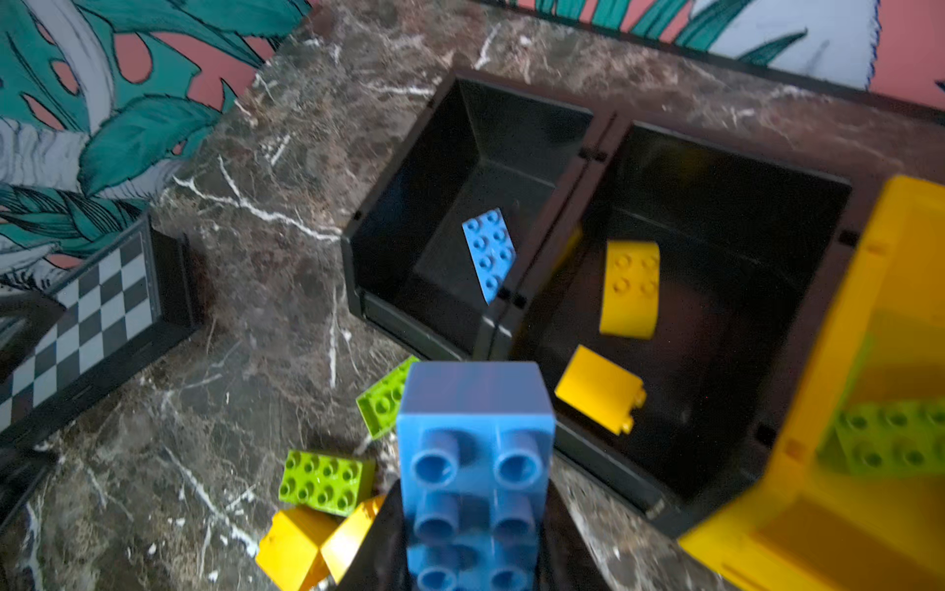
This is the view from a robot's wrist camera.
Query: To guard the small yellow brick @ (631, 274) against a sideways collision with the green brick @ (330, 483), on which side of the small yellow brick @ (631, 274) should a bumper go, left or right?
1) left 2) right
Result: 1
Query: Which of the studs-up blue brick @ (477, 415) or the green brick @ (330, 483) would come nearer the other if slid rightward in the camera's view?
1) the green brick 2) the studs-up blue brick
Result: 1
Query: If the studs-up blue brick @ (477, 415) and the small yellow brick @ (631, 274) were swept rightward together in the camera's view, which of the small yellow brick @ (631, 274) or the studs-up blue brick @ (477, 415) would be at the back, liable to be bumped from behind?
1) the studs-up blue brick 2) the small yellow brick
Result: 1
Query: With only the camera's flash lighting them and equally reflective surfaces, which should I tell someone will look brighter, the studs-up blue brick @ (477, 415) or the small yellow brick @ (631, 274)?
1) the studs-up blue brick 2) the small yellow brick
Result: 1
